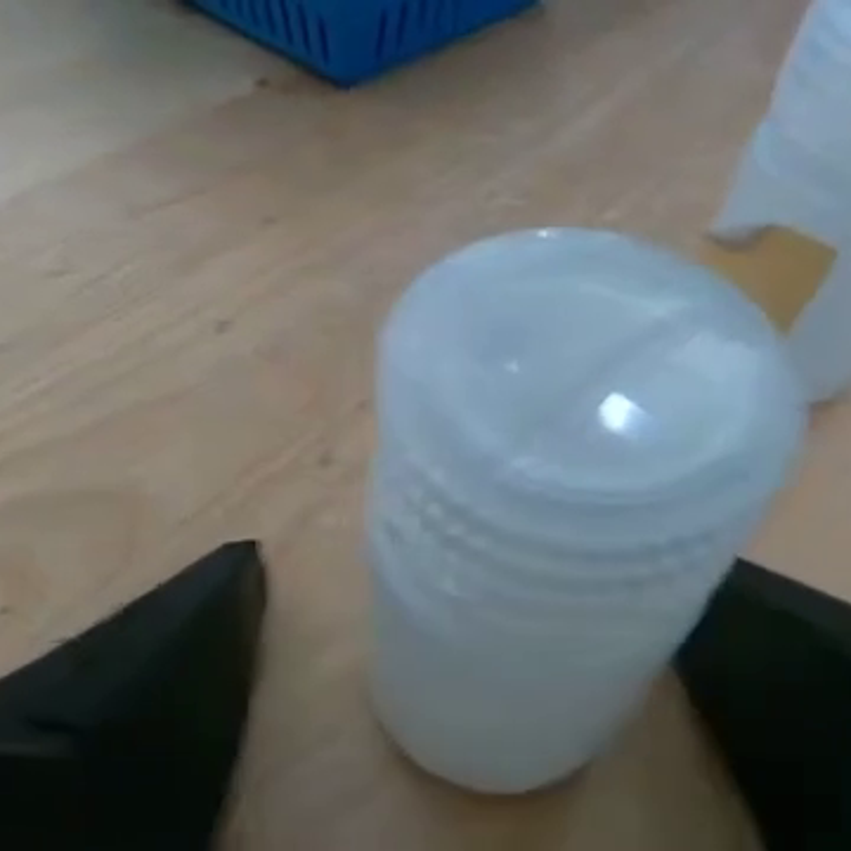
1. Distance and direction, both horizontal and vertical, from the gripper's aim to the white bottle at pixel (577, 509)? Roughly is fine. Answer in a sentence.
Lining up the fingers on the white bottle at pixel (577, 509) means moving them 0 centimeters to the right and 3 centimeters up.
